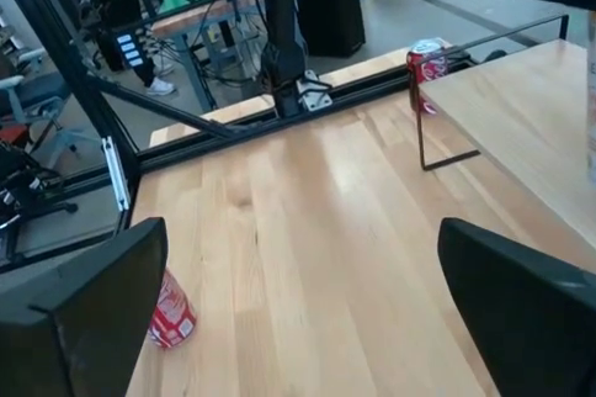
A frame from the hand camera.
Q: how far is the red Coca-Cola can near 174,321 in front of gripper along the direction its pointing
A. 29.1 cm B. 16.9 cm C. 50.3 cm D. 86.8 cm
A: A
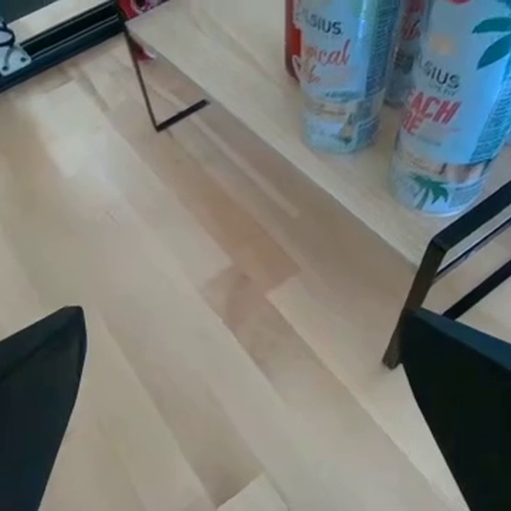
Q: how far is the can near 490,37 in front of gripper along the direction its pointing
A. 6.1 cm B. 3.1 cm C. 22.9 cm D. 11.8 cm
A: D
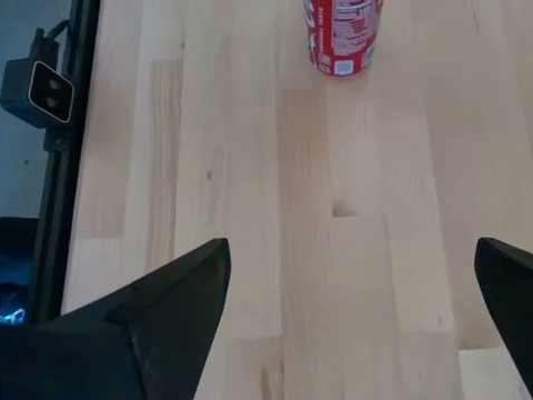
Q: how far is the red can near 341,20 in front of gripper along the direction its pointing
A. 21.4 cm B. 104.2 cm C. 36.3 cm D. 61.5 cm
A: A
